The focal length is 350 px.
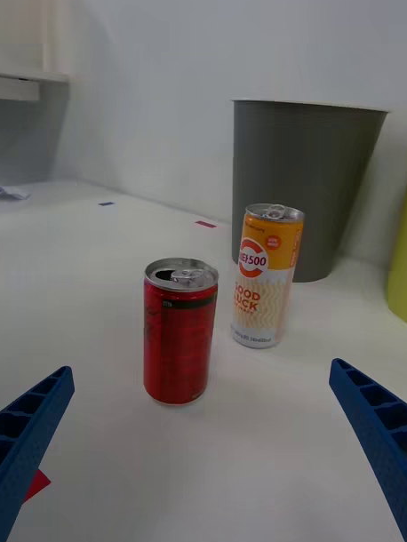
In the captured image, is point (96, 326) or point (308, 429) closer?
point (308, 429)

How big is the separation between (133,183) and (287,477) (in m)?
0.772

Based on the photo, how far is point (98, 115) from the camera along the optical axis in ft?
2.881

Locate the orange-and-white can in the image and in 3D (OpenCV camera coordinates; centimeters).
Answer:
[267, 274], at (5.6, 0.4, 30.8)

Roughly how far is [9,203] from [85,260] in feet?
1.214

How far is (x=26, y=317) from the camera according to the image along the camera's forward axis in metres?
0.366

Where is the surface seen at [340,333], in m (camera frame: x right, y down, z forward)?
(0.151, 0.069, 0.384)

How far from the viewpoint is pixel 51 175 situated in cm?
107.6

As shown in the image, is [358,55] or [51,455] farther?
[358,55]

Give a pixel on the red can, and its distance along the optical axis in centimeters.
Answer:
(179, 330), 23.6 centimeters

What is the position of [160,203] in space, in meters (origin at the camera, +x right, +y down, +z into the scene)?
(-0.103, -0.163, 0.835)

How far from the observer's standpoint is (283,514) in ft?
0.667

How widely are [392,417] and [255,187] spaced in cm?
37.7

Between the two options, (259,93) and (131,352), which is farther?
(259,93)

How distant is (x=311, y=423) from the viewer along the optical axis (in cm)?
26.7

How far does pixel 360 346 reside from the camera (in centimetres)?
36.6

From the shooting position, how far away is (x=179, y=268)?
0.255 metres

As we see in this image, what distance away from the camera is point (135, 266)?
0.503 metres

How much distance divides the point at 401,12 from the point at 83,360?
22.44 inches
